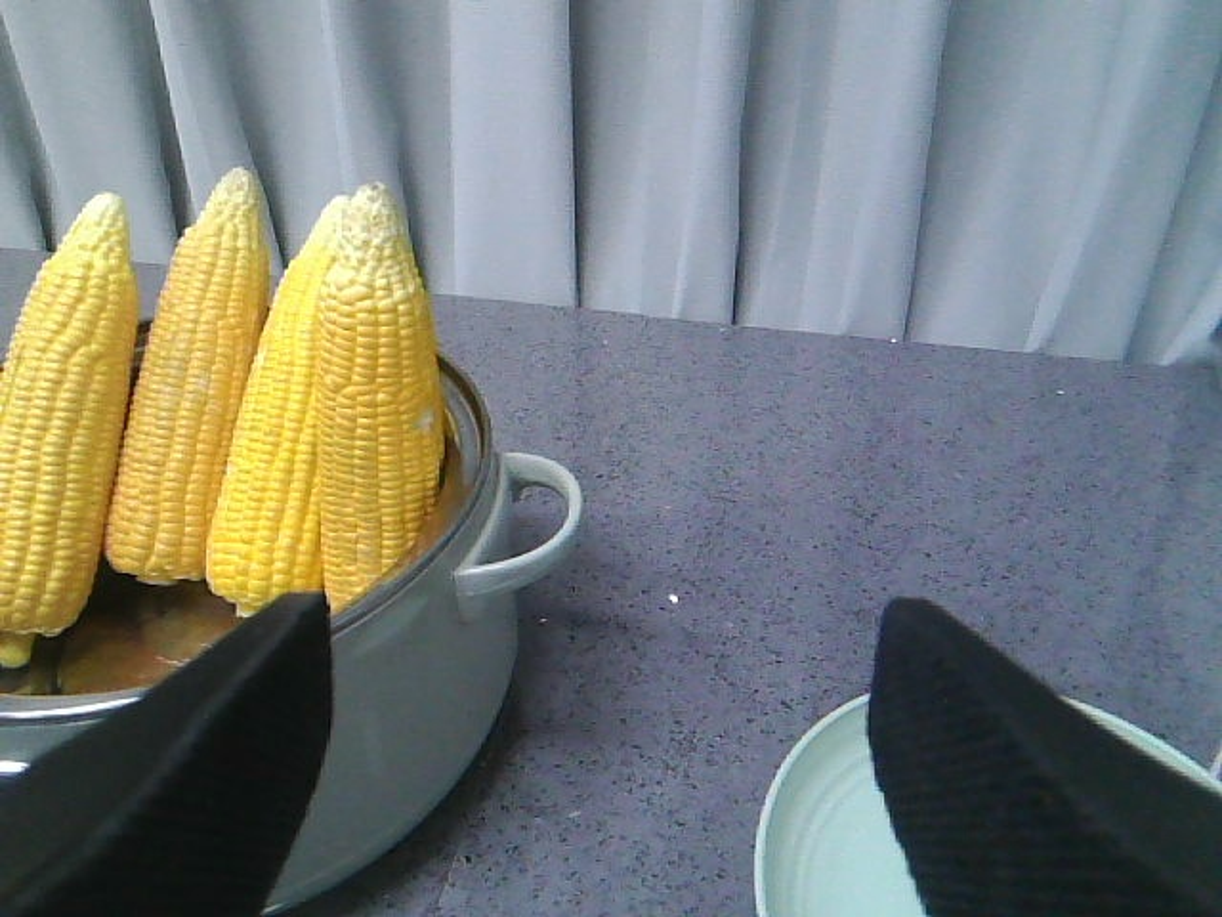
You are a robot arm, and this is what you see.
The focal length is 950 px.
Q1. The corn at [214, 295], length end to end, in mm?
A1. It's 179 millimeters long.

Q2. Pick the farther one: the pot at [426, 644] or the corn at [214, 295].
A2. Looks like the corn.

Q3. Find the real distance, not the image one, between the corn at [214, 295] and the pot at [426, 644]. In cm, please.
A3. About 18.5 centimeters.

